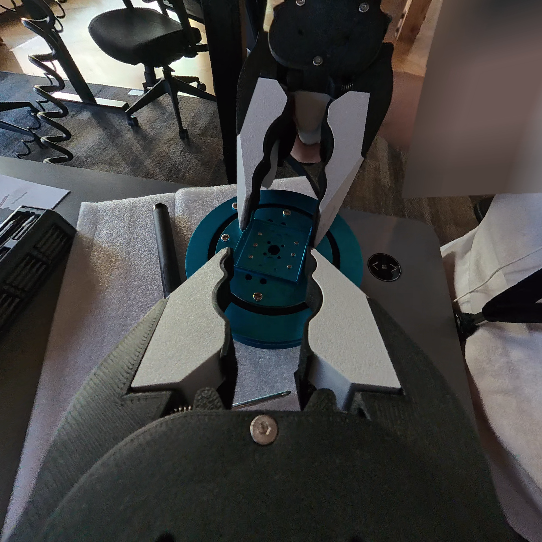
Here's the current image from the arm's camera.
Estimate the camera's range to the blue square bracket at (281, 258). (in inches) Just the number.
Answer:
6.0
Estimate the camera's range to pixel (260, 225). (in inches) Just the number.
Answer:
6.5
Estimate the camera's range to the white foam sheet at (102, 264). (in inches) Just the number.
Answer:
9.2
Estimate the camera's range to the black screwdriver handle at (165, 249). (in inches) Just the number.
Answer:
8.8
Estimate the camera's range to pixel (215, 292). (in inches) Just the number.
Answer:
3.8
